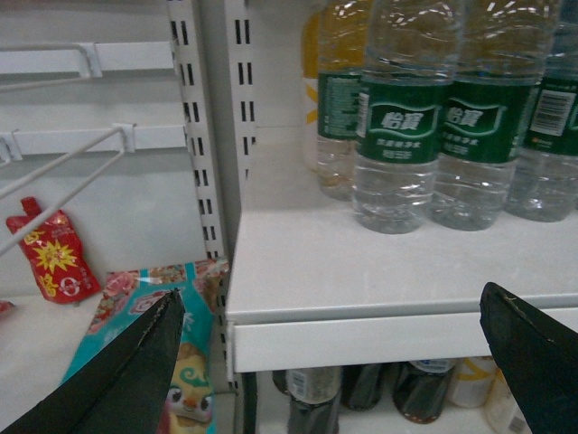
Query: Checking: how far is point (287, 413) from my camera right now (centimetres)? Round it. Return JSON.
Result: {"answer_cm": 48}
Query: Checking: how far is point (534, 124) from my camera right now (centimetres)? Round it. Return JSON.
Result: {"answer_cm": 29}
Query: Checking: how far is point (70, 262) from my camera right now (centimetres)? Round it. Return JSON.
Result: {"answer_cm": 56}
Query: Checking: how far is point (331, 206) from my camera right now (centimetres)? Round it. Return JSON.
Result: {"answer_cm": 35}
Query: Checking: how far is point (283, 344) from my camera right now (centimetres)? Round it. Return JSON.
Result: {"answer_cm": 22}
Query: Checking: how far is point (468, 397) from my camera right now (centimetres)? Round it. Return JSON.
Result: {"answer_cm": 46}
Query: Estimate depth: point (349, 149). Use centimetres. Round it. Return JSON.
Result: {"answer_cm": 33}
